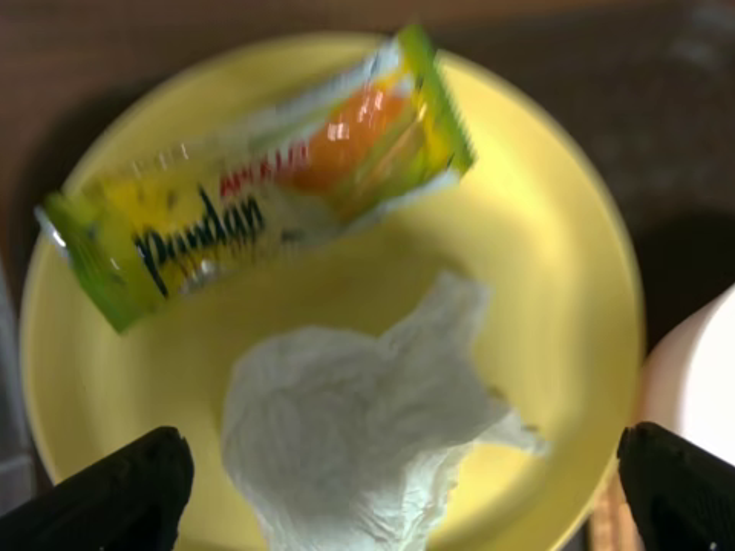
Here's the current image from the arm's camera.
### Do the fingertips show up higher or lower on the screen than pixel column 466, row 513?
Higher.

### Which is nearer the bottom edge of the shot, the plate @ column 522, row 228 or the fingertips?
The fingertips.

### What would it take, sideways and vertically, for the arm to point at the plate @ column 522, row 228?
Right: 45 mm, then up: 8 mm.

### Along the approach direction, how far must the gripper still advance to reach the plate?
About 101 mm.

